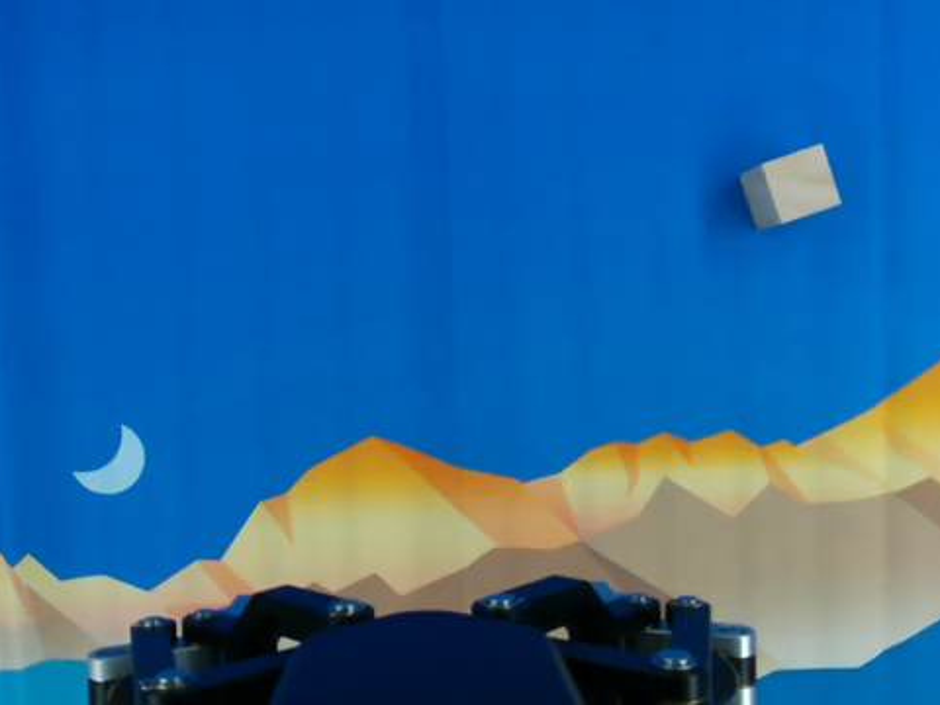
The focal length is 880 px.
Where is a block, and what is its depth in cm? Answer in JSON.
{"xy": [788, 185], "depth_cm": 42.3}
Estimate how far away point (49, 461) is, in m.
0.45
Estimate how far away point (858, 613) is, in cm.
45.4
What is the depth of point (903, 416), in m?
0.45
